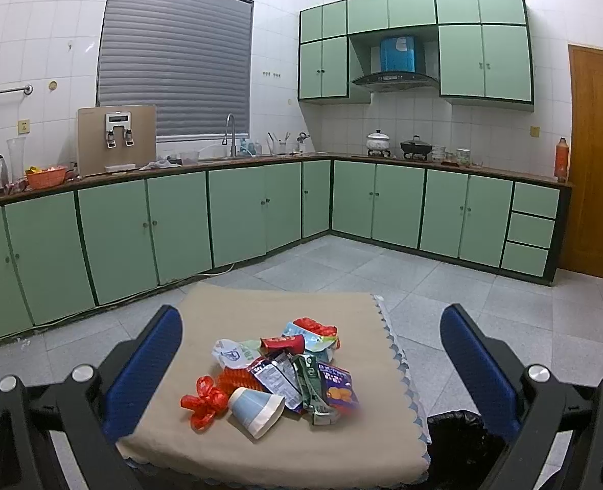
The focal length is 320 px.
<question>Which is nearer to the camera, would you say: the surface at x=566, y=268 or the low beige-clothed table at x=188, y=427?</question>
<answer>the low beige-clothed table at x=188, y=427</answer>
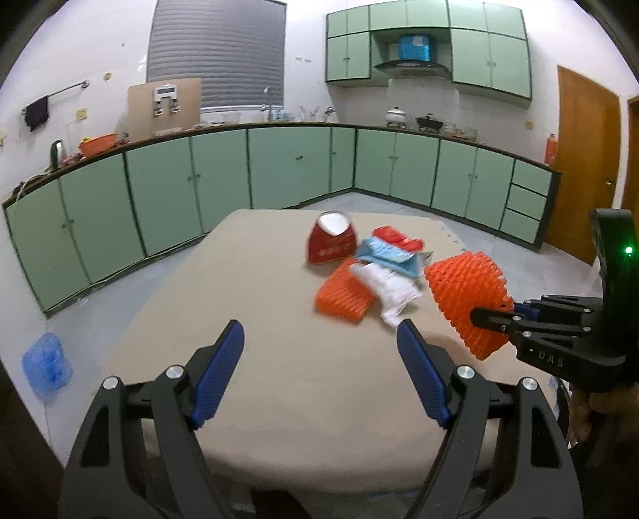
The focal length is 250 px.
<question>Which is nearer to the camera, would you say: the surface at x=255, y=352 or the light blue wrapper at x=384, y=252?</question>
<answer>the surface at x=255, y=352</answer>
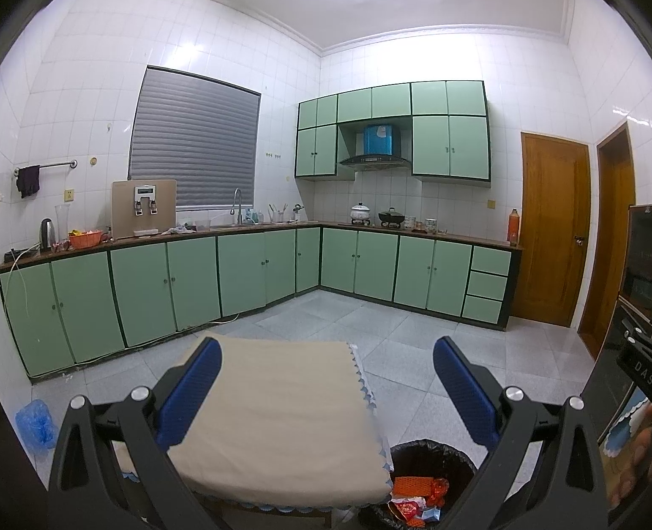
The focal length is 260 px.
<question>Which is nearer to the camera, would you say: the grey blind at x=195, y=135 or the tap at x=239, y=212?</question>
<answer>the grey blind</answer>
